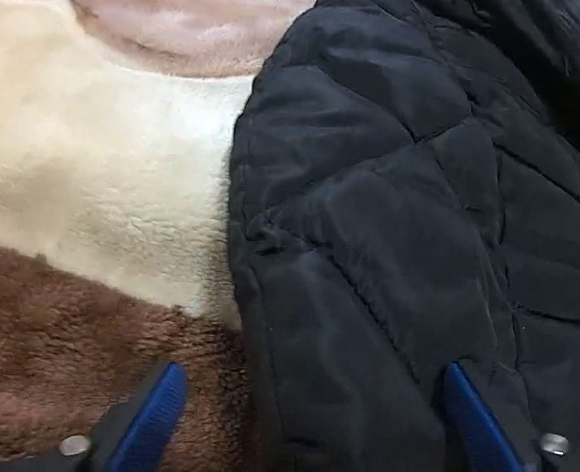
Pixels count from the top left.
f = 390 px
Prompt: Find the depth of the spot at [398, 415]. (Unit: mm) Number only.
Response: 97

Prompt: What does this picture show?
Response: A black quilted garment lies on a fuzzy brown, cream and pinkish blanket, with the blue-padded tips of a gripper at the bottom of the view.

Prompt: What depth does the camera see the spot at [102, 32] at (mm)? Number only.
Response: 176

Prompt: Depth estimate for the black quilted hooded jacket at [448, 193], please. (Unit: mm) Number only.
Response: 144

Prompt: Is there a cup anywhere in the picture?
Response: No, there isn't.

